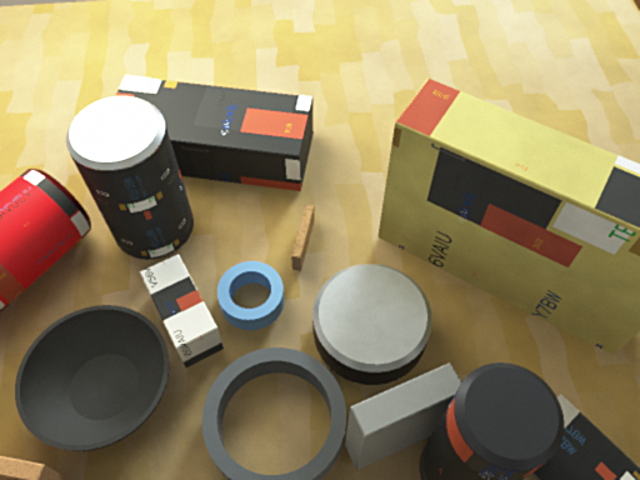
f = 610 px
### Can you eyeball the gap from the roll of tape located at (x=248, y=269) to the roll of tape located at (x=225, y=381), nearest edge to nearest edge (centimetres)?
3 centimetres

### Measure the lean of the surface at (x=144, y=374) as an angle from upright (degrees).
58°

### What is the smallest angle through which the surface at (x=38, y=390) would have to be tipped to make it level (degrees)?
48°

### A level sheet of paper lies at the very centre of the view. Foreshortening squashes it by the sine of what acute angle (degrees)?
58°

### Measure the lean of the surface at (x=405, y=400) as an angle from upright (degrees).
90°

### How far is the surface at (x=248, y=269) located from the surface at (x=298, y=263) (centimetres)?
4 centimetres

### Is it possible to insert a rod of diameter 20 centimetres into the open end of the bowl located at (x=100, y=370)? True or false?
False

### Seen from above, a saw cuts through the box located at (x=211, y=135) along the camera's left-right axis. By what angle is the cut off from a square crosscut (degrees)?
81°

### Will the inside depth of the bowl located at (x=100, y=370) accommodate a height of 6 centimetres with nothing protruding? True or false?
False

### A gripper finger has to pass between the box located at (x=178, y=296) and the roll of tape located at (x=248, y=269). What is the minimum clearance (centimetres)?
1 centimetre

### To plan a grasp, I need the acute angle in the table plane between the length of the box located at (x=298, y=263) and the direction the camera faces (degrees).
12°

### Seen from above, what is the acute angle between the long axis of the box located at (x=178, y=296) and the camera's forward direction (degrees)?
30°

